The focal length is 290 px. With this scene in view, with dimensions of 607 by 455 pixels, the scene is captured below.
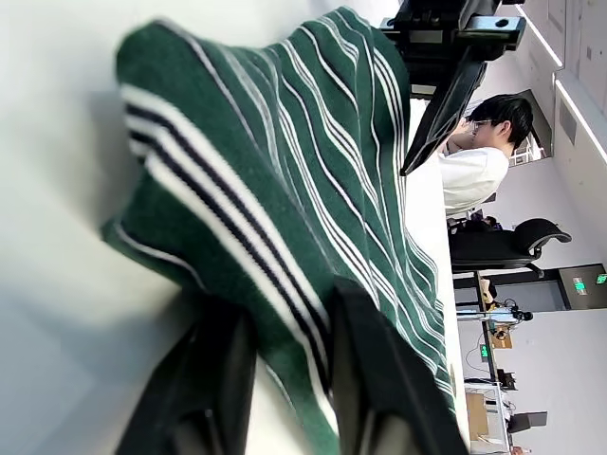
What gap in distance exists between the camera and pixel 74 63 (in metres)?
0.07

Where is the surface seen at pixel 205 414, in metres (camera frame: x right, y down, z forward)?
(-0.017, 0.030, 0.052)

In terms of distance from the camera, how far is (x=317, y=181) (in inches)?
5.19

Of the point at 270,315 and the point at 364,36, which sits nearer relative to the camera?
the point at 270,315

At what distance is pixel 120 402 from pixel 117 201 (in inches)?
2.01

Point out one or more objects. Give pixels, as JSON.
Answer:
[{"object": "striped fabric", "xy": [285, 142]}]

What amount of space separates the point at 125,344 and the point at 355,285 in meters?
0.06

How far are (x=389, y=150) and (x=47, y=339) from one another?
0.20 metres

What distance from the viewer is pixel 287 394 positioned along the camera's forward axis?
9.6cm

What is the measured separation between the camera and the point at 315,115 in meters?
0.14

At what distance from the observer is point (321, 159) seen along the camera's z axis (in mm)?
136

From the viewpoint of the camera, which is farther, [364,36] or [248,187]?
[364,36]

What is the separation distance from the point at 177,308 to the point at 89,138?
1.95 inches

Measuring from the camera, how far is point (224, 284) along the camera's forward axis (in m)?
0.07

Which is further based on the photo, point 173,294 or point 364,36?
point 364,36

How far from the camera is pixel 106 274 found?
7.3 cm

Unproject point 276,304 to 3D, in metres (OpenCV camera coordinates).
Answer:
(-0.007, 0.016, 0.079)

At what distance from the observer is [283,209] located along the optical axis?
0.08 m
